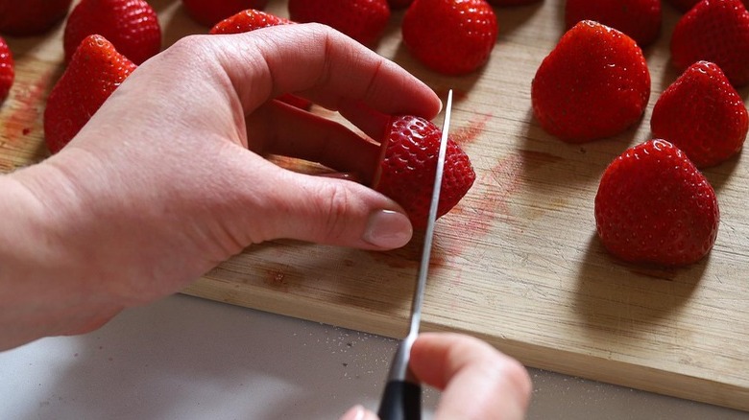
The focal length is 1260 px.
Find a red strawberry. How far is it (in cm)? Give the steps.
Pixel: (656, 207)
Edges: (614, 160), (702, 256)
Size in pixels = √((702 − 614)² + (256 − 160)²) = 130 px
Real size ≈ 3.5 cm
Distance = focal length × real size / size in pixels = 1260 × 3.5 / 130 = 33.9 cm
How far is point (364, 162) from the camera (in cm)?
35.9
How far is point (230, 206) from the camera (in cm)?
29.7
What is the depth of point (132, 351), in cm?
34.2
